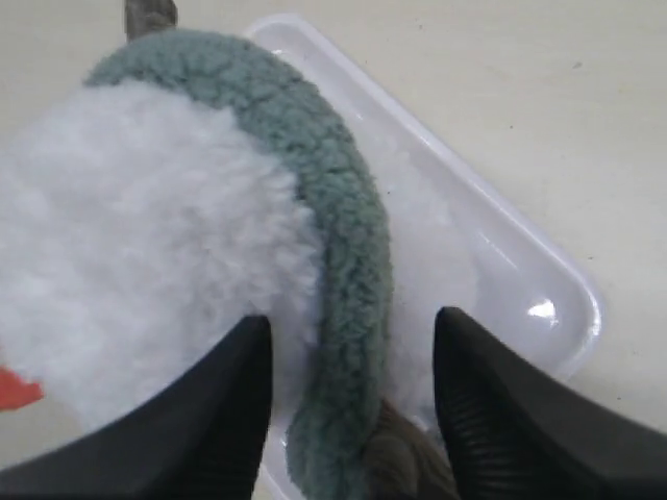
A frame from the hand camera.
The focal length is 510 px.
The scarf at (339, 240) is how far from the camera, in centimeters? 11.5 cm
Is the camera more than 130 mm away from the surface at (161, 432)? no
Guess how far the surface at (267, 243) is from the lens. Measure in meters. 0.117 m
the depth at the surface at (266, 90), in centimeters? 11.7 cm
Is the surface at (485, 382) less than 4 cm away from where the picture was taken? no
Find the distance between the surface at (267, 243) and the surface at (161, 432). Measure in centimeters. 5.5 cm
